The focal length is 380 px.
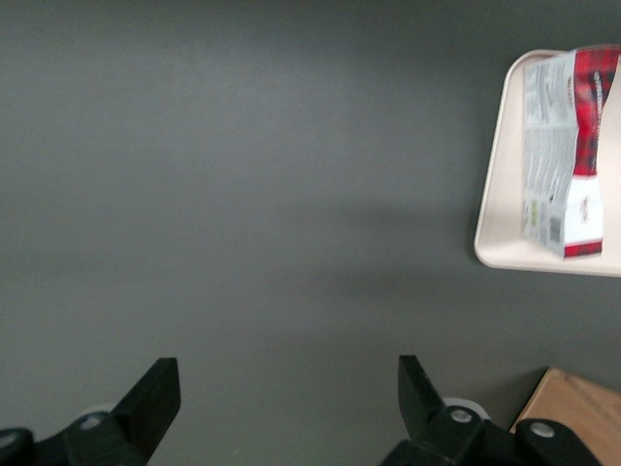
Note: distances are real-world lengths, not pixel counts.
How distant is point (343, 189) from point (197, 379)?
0.356 metres

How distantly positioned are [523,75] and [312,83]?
0.251 m

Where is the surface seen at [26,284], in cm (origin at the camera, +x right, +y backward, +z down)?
(-40.4, -52.8, 6.6)

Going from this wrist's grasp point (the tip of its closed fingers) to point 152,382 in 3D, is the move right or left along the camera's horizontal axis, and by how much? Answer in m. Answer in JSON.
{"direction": "left", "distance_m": 0.042}

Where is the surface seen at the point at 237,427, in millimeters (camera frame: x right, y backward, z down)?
(-118, -584, 295)

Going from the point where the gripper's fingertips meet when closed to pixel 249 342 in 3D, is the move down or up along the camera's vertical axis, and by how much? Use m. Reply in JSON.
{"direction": "down", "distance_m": 0.098}

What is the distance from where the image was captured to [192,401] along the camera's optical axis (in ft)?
1.880

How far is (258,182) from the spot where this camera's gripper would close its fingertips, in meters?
0.349

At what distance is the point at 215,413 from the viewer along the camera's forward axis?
57.7 centimetres

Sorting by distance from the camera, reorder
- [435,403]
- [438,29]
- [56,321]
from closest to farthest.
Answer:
[435,403] < [438,29] < [56,321]

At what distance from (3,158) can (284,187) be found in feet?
1.195

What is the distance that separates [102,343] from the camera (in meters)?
0.550

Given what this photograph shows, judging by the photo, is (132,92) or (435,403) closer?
(435,403)

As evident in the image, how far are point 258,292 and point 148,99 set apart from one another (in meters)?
0.284

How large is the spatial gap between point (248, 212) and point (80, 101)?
247 millimetres

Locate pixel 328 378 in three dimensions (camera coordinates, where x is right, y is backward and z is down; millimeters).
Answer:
(23, -557, 208)

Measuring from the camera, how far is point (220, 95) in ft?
1.503

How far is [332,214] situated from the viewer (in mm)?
494

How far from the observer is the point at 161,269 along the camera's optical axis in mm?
518

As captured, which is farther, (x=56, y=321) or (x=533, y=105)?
(x=56, y=321)

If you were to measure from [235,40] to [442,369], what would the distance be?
522 millimetres

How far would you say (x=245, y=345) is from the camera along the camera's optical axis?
1.791ft

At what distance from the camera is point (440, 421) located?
0.333ft

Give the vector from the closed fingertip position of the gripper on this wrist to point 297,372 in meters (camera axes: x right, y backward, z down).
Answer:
(-0.011, -0.392, 0.146)

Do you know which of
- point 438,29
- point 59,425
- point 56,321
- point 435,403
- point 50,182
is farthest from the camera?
point 59,425

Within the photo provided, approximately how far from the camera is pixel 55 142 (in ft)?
1.562

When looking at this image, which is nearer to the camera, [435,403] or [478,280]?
[435,403]
